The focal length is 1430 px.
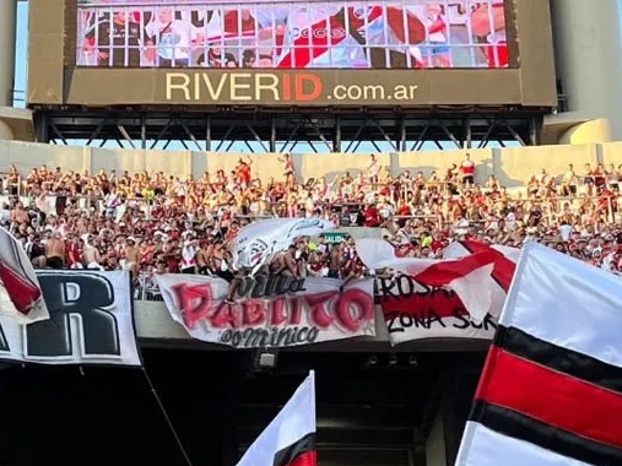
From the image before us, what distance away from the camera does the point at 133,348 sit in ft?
82.5

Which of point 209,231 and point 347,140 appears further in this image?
point 347,140

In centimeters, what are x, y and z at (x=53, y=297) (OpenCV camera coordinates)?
(-455, 113, 2512)

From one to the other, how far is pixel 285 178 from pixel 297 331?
11.0m

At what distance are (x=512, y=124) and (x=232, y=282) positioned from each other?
53.6 ft

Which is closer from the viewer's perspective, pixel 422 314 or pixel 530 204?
pixel 422 314

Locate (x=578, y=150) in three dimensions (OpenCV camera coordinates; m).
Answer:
(6.82, -2.11, 37.50)

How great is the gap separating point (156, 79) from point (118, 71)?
1.02m

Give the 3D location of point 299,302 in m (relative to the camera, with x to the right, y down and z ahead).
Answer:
(-0.20, 1.25, 25.94)

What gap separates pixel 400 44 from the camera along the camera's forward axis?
38.9m

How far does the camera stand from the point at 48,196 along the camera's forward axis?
3199cm

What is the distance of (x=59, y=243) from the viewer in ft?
85.2

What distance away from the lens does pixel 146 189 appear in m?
33.9

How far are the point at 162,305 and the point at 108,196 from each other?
774 centimetres

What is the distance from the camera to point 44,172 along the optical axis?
33.7 m

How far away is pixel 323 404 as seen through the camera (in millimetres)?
34257

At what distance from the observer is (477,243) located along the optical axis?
23203 mm

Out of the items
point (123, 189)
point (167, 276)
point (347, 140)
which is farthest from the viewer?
point (347, 140)

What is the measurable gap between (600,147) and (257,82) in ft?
29.8

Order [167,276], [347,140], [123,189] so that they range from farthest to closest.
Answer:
[347,140] > [123,189] > [167,276]

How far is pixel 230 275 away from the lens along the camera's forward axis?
1021 inches

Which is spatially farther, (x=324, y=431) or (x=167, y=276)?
(x=324, y=431)

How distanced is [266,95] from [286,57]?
4.00ft
